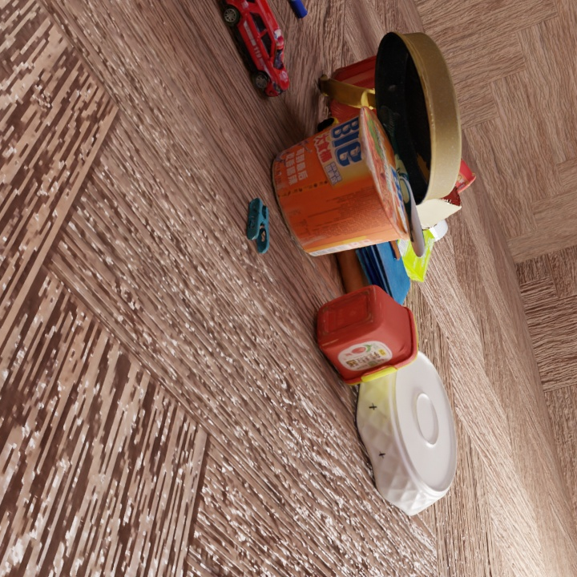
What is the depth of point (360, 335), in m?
0.727
